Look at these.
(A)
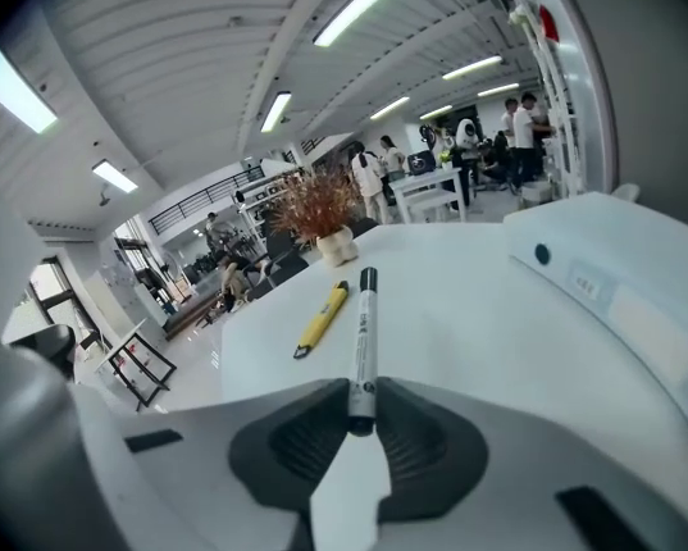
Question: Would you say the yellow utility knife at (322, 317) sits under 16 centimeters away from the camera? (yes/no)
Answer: No.

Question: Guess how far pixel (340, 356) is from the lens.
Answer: Pixel (340, 356) sits about 23.6 centimeters away.

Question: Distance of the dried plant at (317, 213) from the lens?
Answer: 43.0 centimeters, roughly.

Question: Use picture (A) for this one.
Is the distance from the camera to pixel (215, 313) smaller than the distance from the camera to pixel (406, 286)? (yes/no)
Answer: No.

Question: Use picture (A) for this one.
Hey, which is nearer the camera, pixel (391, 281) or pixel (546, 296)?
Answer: I'd say pixel (546, 296).

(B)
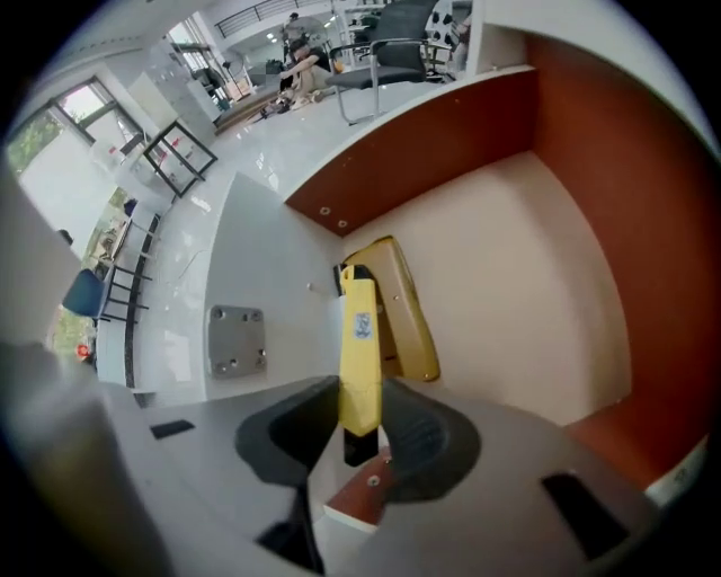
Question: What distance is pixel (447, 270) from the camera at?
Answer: It's 16.5 centimeters away.

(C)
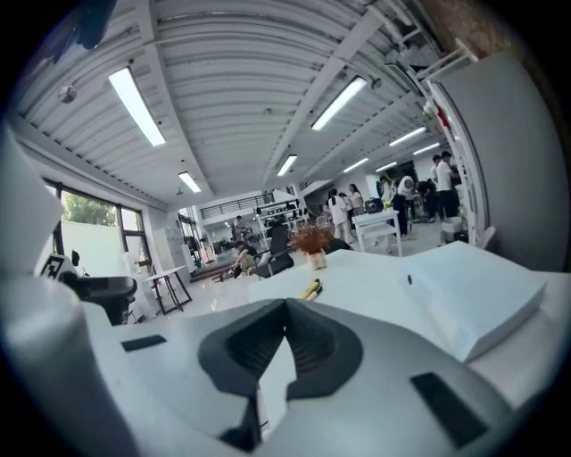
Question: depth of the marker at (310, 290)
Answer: It's about 45.5 centimeters away.

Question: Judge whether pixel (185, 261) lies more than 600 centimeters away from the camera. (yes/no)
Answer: No.

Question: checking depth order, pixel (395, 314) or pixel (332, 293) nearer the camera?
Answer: Pretty sure it's pixel (395, 314).

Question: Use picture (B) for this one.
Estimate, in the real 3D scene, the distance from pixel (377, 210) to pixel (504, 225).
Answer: Close to 14.5 centimeters.

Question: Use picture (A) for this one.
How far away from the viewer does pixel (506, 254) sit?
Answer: 26.0 centimeters from the camera.

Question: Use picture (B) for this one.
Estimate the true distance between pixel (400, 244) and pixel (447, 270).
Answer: I'd say 6.3 centimeters.

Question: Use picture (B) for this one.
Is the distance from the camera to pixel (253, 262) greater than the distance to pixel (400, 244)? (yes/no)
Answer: No.

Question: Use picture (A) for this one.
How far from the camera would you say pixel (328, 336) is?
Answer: Estimated at 28.1 centimeters.

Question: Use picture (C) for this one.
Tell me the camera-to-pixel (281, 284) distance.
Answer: Depth: 60.9 centimeters.

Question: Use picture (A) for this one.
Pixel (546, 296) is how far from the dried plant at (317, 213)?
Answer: They're about 43.5 centimeters apart.

